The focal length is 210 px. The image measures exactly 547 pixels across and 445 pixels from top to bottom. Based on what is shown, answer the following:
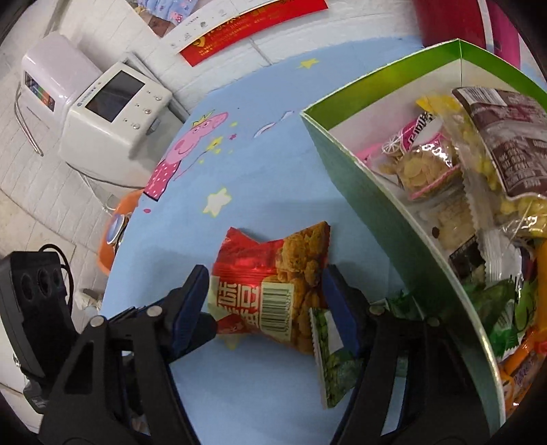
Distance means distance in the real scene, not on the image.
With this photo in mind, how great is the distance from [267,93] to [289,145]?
6.51 inches

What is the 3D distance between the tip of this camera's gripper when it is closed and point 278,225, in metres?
0.050

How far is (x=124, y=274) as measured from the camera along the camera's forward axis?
0.264 metres

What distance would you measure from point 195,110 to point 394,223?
540mm

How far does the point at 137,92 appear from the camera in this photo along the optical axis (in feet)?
1.354

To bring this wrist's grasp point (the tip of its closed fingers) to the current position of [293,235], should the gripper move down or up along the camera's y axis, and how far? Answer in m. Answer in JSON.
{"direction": "up", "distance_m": 0.025}

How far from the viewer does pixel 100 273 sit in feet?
2.252

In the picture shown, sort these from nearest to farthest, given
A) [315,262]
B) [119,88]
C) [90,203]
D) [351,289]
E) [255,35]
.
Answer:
[351,289] → [315,262] → [255,35] → [119,88] → [90,203]

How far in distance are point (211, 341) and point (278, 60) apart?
0.512m

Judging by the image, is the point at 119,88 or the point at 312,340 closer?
the point at 312,340

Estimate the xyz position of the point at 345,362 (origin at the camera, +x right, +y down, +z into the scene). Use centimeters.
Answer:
(3.7, 6.6, 7.2)

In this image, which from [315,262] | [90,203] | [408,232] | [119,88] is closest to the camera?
[408,232]

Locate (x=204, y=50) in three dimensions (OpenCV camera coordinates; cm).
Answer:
(-14.0, -38.8, 36.8)

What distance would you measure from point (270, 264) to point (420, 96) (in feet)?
0.596

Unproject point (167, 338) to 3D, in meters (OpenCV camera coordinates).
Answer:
(-0.035, 0.045, 0.061)

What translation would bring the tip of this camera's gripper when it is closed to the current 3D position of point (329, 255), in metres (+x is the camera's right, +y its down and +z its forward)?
(0.043, -0.010, 0.006)

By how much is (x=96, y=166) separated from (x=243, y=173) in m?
0.593

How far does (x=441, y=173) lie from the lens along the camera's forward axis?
3.05 inches

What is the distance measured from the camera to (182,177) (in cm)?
30.2

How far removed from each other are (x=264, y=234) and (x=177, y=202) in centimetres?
15.8

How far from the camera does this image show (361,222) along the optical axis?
134mm

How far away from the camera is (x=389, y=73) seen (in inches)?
4.01

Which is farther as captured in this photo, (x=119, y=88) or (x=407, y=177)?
(x=119, y=88)

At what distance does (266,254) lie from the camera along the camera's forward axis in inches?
4.65

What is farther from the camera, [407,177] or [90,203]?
[90,203]

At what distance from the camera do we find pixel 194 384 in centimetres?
12.9

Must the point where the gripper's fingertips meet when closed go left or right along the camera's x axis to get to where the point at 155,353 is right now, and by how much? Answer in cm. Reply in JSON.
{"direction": "left", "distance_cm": 3.5}
